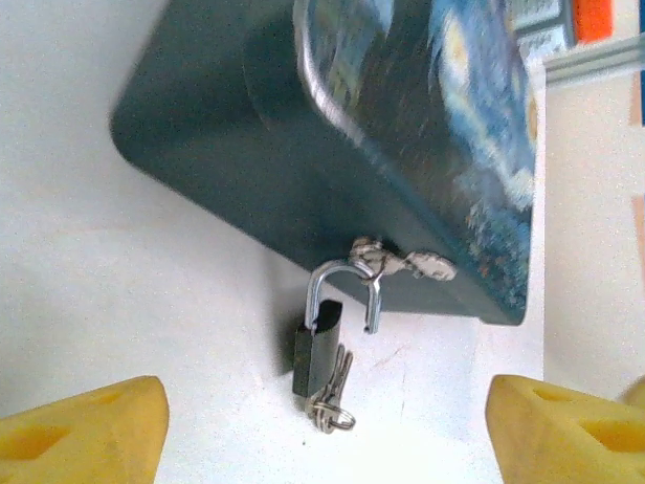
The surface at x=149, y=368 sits 5 in from the camera.
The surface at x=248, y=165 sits 4 in from the camera.
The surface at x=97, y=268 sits 4 in from the camera.
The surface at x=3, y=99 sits 4 in from the camera.
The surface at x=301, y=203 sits 5 in from the camera.
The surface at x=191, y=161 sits 4 in from the camera.
